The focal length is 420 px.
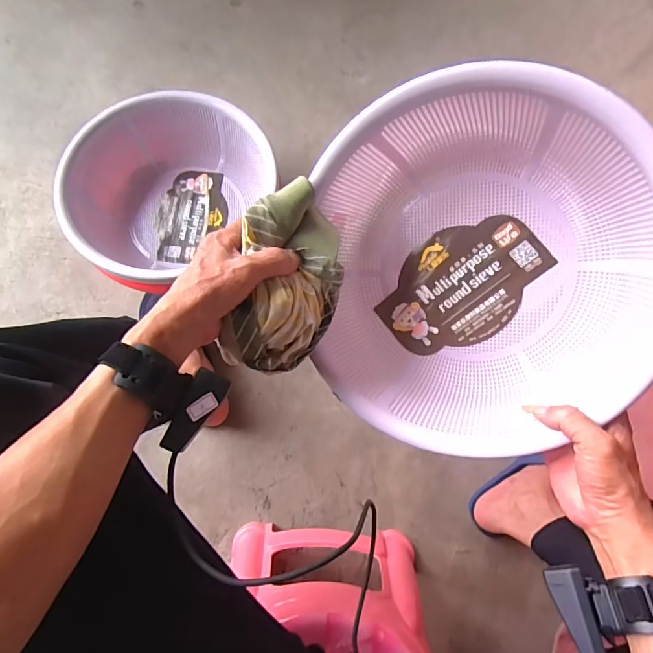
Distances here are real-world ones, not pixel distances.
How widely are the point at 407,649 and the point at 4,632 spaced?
1.304ft

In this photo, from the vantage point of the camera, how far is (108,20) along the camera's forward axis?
902 millimetres

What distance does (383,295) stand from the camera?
54.0cm

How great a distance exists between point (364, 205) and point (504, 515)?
0.502 meters

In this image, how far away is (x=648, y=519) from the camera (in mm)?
325

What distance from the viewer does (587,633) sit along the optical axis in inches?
13.16

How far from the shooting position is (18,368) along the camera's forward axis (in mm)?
322

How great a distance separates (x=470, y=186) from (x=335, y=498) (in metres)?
0.539

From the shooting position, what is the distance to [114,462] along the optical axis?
30.5 cm

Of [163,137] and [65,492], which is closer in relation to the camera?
[65,492]

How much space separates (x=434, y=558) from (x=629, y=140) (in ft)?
2.147

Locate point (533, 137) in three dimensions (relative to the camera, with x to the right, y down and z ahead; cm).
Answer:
(21.2, -19.3, 43.4)

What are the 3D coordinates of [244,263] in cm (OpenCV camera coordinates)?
(-7.1, -5.5, 36.7)

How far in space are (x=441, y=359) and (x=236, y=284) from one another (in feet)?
0.915

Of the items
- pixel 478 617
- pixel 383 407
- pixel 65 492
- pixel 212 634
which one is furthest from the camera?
pixel 478 617

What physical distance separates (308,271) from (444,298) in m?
0.180

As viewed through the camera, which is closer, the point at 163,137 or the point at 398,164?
the point at 398,164

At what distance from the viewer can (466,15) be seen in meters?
0.926

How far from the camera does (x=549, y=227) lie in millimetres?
454

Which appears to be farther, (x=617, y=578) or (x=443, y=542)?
(x=443, y=542)

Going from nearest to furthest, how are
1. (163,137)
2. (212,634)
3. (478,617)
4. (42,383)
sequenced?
(42,383) < (212,634) < (478,617) < (163,137)

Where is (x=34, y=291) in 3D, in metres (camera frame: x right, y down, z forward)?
(-0.531, -0.063, 0.773)

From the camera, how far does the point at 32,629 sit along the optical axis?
261 mm
